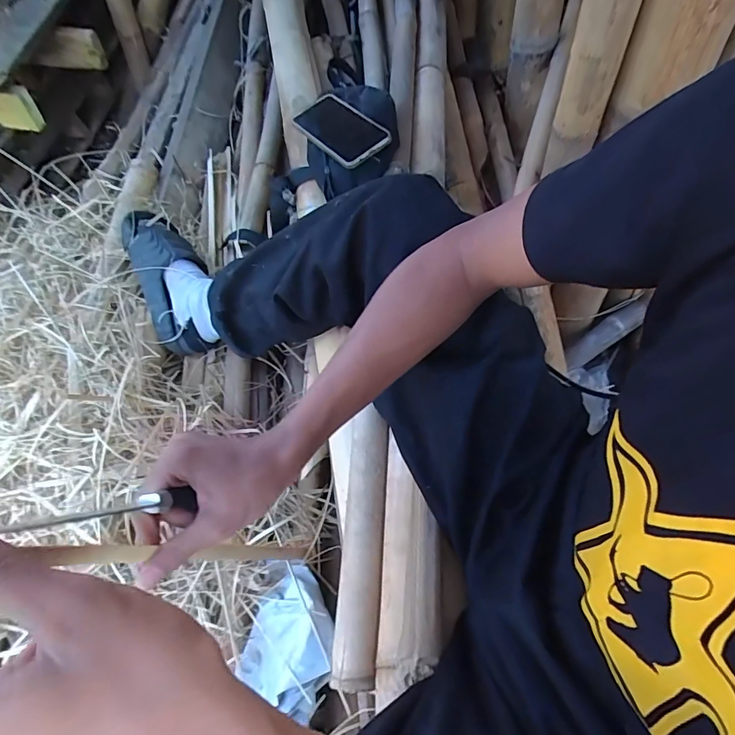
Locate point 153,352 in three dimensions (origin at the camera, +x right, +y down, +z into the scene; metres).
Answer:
(-0.330, -0.023, 0.696)

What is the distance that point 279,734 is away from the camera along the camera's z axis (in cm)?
17.7

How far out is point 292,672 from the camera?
1.660 ft

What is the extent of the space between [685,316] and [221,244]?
0.750m

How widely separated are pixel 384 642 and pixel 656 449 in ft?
0.923

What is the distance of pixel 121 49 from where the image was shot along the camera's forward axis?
1.203 metres

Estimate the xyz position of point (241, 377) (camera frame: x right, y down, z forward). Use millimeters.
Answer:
(-201, 16, 719)

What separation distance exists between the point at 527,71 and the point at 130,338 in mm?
962

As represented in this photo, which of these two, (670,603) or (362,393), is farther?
(362,393)

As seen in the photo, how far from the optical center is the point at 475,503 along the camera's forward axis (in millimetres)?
406

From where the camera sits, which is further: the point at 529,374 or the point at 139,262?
the point at 139,262

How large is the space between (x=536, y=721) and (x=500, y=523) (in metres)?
0.136

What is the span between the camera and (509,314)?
1.449 ft

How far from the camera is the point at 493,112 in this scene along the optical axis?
97.6 centimetres

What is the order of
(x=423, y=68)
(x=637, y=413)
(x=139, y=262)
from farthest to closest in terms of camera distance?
(x=423, y=68) → (x=139, y=262) → (x=637, y=413)

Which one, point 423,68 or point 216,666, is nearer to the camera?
point 216,666

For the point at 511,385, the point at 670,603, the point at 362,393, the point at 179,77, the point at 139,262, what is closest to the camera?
the point at 670,603

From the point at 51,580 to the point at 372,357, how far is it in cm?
24.5

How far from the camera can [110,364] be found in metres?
0.660

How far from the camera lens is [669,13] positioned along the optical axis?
0.475 metres

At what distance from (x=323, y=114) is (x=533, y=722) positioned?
74.4 cm

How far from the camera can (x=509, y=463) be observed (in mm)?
401

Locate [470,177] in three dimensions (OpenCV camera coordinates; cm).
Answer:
(18.7, -34.3, 81.6)
